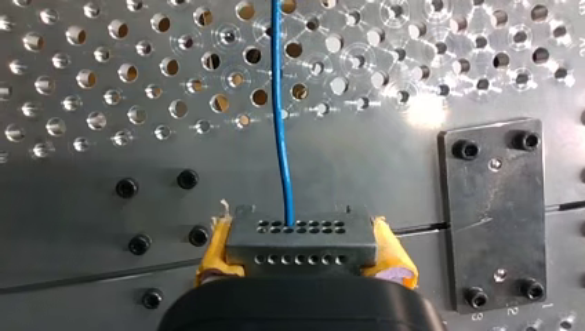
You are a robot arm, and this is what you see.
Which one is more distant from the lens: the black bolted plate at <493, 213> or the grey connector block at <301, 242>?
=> My answer is the black bolted plate.
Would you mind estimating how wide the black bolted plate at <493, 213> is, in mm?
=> Around 51 mm, I'd say.
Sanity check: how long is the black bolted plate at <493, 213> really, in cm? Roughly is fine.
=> Around 10 cm, longest side.
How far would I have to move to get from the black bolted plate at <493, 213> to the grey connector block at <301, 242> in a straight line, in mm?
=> Straight line: 147 mm.
